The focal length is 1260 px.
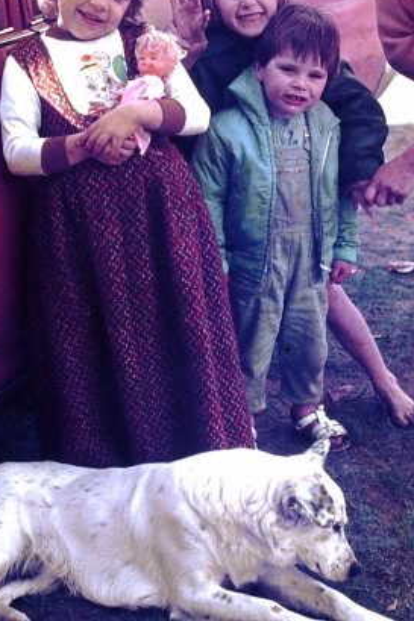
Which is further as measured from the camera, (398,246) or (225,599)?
(398,246)

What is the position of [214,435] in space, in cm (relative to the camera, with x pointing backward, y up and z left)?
(-390, -39, -2)

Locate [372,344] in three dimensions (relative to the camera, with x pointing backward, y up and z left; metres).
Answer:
(-4.56, -0.12, -0.60)

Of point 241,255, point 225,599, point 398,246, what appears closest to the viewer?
point 225,599

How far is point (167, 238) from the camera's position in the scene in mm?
3765

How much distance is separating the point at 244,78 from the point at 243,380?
987 millimetres

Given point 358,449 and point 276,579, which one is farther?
point 358,449

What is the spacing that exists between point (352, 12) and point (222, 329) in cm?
184

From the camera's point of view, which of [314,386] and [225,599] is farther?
[314,386]

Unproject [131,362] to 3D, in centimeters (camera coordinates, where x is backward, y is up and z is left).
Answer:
(-382, -16, 23)

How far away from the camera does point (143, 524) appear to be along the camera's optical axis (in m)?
3.55

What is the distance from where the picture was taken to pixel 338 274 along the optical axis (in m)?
4.29

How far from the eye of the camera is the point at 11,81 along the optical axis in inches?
142

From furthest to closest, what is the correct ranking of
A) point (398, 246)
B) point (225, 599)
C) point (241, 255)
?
point (398, 246)
point (241, 255)
point (225, 599)

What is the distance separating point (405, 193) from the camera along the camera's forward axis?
402 centimetres

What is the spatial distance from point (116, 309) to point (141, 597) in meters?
0.85

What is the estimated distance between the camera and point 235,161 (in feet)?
13.1

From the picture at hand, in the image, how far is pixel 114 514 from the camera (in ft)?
11.8

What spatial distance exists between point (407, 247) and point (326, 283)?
189cm

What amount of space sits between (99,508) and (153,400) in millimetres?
436

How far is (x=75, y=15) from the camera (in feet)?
12.0

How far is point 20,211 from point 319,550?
1343 mm

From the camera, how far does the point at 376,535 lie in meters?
3.84
